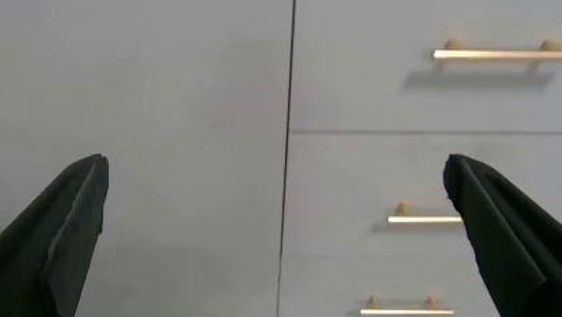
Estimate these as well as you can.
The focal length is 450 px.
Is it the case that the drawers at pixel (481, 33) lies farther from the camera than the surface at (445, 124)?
No.

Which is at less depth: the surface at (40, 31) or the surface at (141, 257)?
surface at (40, 31)

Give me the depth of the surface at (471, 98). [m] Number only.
0.491

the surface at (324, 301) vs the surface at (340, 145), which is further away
surface at (324, 301)

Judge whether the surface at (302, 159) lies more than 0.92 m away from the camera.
No.

